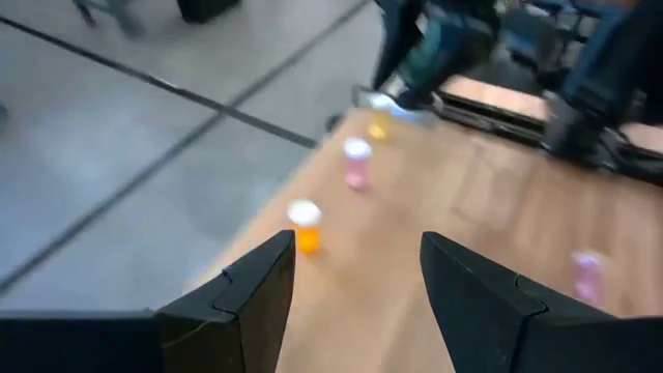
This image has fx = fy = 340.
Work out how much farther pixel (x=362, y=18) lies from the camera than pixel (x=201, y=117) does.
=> about 0.92 m
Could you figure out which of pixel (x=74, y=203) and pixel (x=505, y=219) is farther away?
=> pixel (x=74, y=203)
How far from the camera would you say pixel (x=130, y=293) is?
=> about 1.40 m
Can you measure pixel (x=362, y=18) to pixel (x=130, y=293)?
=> about 2.86 m
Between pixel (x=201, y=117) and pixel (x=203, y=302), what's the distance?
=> about 2.31 m
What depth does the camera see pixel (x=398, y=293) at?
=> about 0.33 m
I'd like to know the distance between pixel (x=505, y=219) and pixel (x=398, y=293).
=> about 0.33 m
